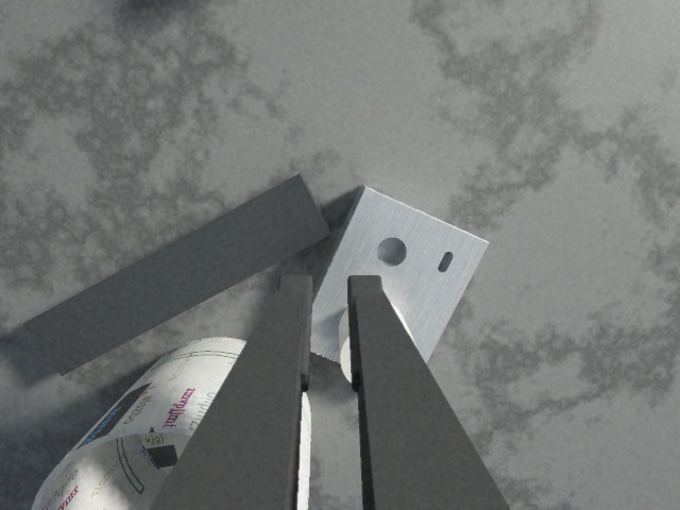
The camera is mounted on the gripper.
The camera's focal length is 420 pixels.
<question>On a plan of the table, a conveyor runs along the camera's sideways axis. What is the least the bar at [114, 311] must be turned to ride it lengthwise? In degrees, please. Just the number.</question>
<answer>28</answer>
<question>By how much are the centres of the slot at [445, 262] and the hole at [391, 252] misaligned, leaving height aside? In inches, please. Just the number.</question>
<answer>1</answer>
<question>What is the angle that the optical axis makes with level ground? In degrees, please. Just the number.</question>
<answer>78</answer>
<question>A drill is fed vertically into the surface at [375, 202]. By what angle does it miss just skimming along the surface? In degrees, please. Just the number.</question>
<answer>90</answer>
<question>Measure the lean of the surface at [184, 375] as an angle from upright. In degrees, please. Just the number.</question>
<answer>1</answer>
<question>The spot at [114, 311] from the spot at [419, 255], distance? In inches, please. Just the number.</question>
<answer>6</answer>
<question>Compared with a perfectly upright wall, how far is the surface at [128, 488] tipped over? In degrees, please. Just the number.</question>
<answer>2</answer>
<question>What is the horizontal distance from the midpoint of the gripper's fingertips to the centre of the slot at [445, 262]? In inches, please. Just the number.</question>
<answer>2</answer>
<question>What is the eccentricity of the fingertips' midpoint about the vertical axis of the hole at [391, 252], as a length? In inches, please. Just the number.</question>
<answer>1</answer>
